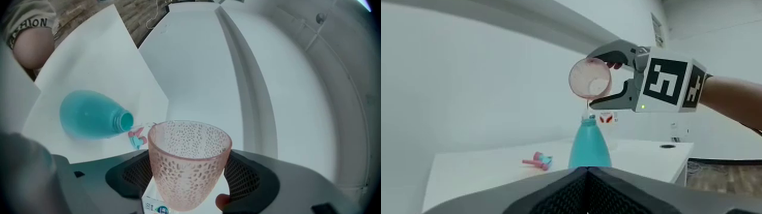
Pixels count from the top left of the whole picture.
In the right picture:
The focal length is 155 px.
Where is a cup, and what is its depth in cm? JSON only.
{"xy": [589, 79], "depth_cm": 29.3}
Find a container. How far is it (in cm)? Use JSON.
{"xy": [587, 144], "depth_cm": 23.5}
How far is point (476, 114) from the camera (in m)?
0.573
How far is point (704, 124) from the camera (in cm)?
205.2
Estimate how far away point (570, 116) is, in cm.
93.1
